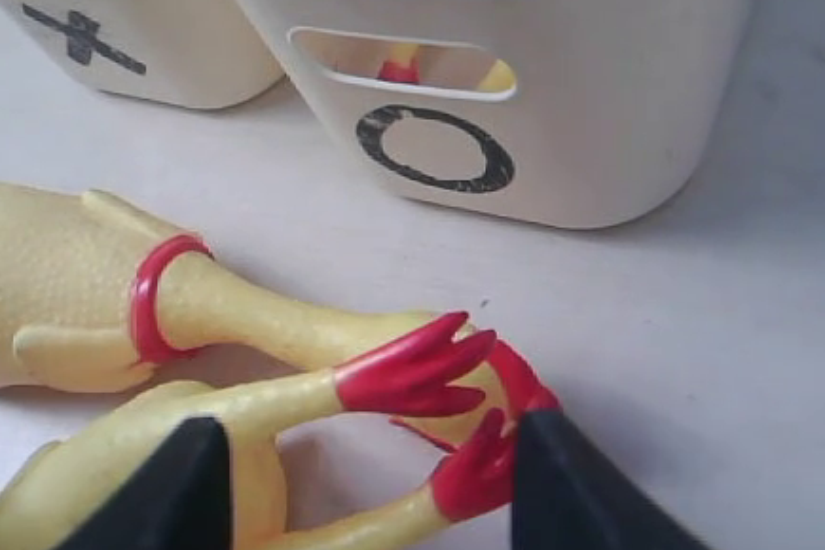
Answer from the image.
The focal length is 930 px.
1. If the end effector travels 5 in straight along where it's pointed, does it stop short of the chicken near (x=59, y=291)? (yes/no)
yes
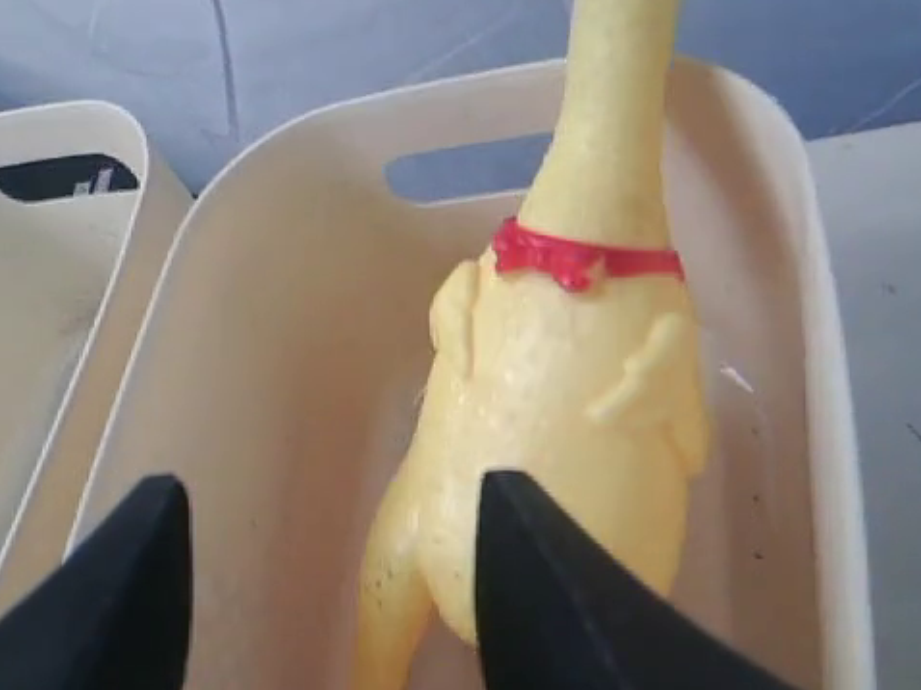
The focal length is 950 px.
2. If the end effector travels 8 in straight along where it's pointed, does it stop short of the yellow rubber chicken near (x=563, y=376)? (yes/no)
no
